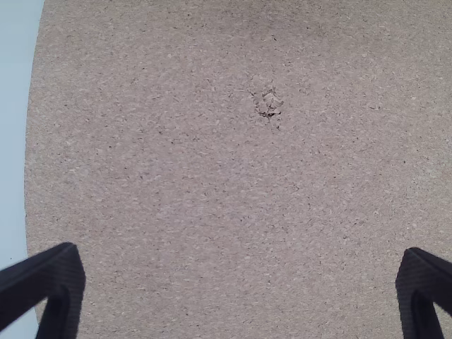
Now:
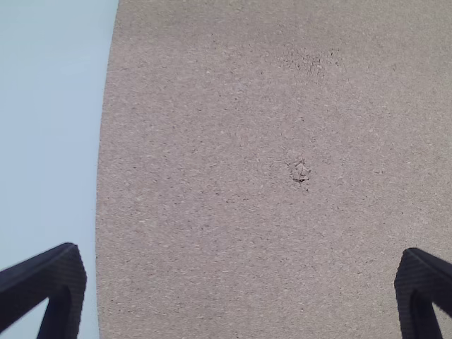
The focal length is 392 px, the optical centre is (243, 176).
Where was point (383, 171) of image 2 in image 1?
[380, 107]
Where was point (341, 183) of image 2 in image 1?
[324, 120]
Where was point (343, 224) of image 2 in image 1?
[326, 173]
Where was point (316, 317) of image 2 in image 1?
[288, 293]
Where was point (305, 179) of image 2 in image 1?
[275, 112]
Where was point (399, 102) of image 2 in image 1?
[401, 23]
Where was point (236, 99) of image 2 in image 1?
[188, 16]
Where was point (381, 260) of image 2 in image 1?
[375, 223]
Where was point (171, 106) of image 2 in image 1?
[110, 28]
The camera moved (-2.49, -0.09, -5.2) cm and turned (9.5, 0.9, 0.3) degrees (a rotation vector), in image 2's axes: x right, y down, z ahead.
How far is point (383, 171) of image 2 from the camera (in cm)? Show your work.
Match in image 1: (380, 107)
Lens distortion: too large to triangulate
Depth ≈ 23.1 cm
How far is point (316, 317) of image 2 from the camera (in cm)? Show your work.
Match in image 1: (288, 293)
Lens distortion: too large to triangulate
Depth ≈ 21.7 cm
